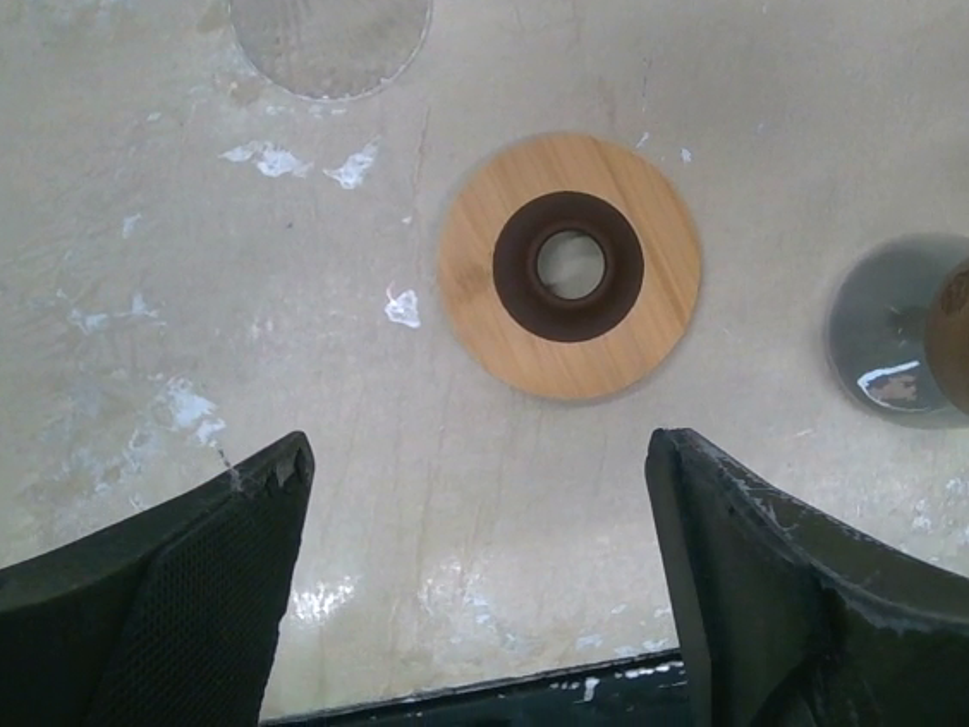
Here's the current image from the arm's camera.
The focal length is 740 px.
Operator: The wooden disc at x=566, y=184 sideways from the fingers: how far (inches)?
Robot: Right by 0.9 in
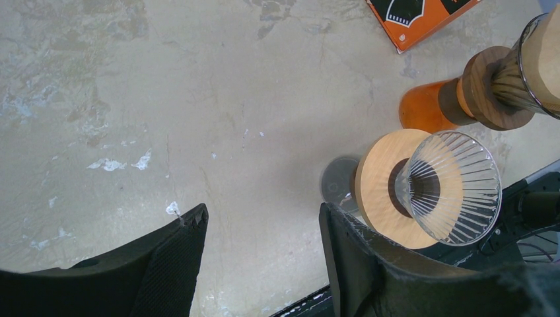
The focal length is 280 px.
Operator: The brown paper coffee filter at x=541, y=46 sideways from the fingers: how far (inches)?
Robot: Right by 9.2 in
